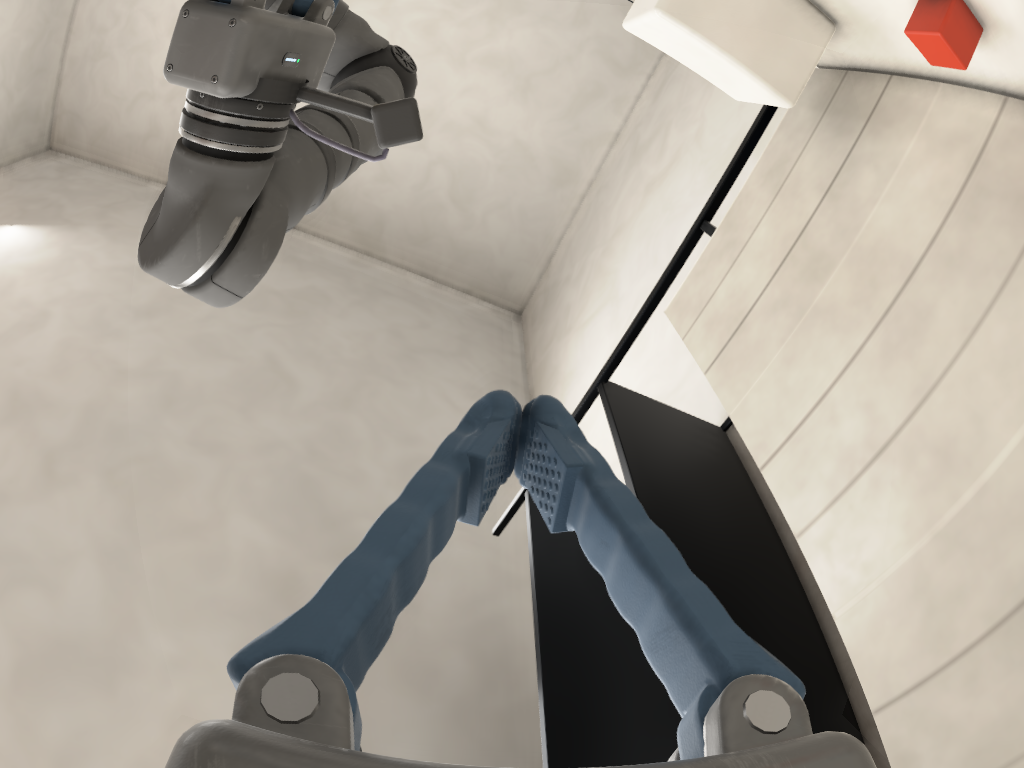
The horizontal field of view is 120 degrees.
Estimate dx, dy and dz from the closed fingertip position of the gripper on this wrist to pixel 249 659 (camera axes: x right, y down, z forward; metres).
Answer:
(-0.045, 0.028, -0.112)

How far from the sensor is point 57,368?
1834 millimetres

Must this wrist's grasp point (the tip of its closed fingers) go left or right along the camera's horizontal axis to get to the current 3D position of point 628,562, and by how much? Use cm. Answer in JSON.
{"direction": "right", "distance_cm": 2.5}

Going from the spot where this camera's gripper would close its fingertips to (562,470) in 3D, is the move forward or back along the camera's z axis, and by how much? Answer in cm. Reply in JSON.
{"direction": "back", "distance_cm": 4.0}

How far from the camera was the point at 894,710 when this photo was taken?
28.6 centimetres

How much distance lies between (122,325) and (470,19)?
3.520 m

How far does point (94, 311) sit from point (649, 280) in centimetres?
337.2

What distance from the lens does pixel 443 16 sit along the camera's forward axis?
3272 millimetres

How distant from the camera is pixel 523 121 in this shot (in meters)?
3.841

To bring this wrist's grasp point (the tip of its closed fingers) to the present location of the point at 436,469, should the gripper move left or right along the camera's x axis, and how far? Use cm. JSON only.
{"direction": "left", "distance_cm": 2.2}

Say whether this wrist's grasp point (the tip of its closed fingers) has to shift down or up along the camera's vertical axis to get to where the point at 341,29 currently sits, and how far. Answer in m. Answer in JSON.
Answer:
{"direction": "up", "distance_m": 0.369}

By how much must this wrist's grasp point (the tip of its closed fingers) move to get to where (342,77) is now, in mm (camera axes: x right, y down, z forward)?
(-182, -344, 253)

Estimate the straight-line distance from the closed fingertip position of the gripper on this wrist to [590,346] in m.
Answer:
2.863

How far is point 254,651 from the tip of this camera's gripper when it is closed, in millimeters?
123

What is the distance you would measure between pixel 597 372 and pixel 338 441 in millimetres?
1497

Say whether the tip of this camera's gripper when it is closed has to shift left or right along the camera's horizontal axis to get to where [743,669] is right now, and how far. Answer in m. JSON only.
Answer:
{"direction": "right", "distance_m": 0.041}

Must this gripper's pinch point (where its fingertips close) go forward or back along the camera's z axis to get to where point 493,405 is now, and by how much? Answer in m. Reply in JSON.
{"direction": "back", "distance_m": 0.019}

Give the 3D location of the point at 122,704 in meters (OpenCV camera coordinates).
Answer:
(-1.323, 1.089, 1.025)

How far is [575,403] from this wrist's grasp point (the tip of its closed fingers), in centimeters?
275.6

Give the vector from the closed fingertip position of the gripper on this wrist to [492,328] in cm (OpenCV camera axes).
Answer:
(-17.9, -52.1, 424.2)
